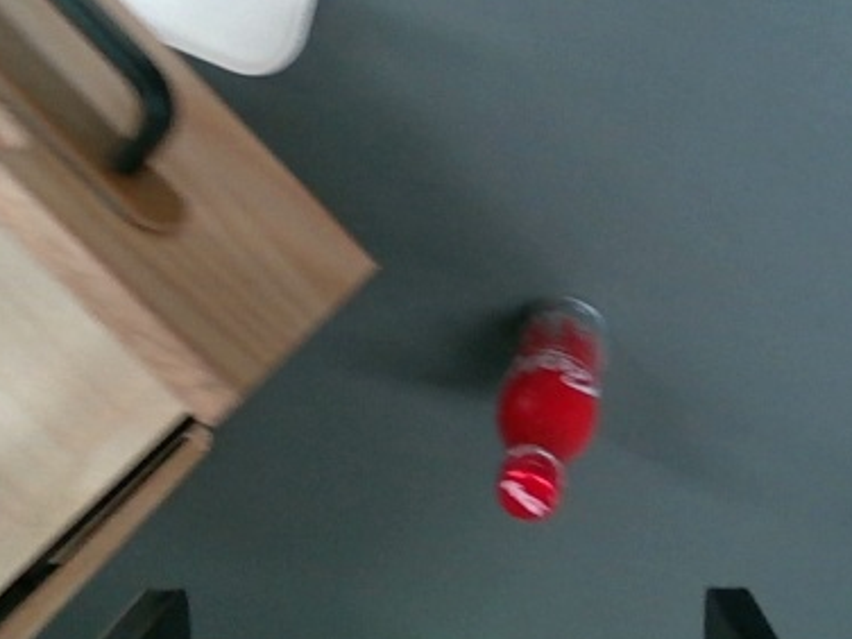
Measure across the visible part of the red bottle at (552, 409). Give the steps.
Physical span ≈ 5.3 cm
Edges: (498, 405), (598, 414)
Span in the image = sqrt((598 - 498)^2 + (414 - 405)^2) = 100 px
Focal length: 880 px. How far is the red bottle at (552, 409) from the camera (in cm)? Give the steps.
Depth = focal length * physical span / span in the image = 880 * 5.3 / 100 = 46.6 cm
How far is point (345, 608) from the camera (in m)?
0.678
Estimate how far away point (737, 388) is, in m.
0.564
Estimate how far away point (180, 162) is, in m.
0.299
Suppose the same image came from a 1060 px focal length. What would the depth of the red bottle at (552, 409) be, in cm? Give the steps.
Depth = focal length * physical span / span in the image = 1060 * 5.3 / 100 = 56.2 cm
